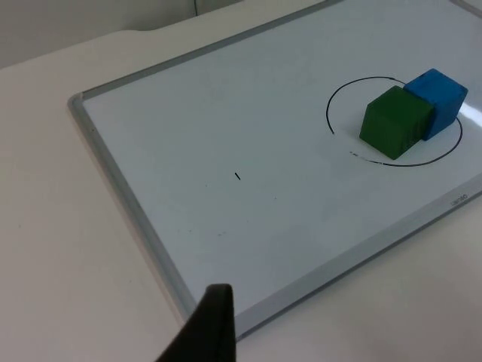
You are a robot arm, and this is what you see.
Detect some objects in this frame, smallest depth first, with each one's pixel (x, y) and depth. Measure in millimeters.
green cube: [395, 121], 483 mm
blue cube: [446, 96], 497 mm
whiteboard: [241, 161], 520 mm

